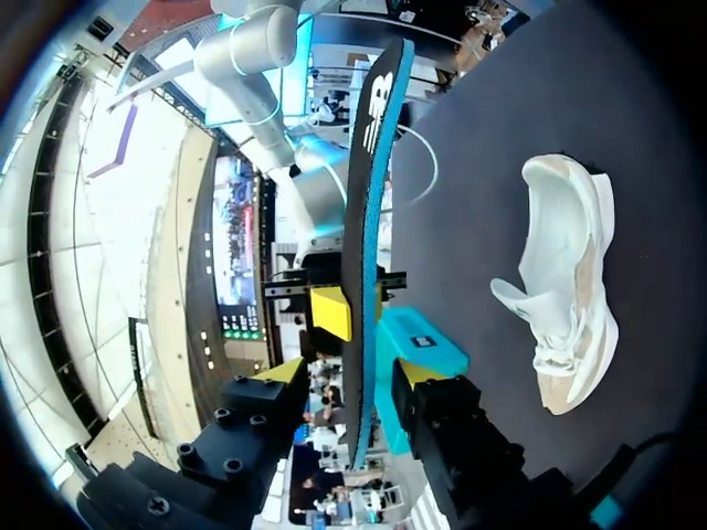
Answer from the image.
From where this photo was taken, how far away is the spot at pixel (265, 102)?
14.1 inches
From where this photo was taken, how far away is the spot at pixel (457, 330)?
19.2 inches
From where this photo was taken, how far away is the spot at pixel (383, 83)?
3.3 inches
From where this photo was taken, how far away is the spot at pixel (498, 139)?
12.3 inches
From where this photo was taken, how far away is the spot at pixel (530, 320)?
5.6 inches
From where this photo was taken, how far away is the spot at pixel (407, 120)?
95.5 inches
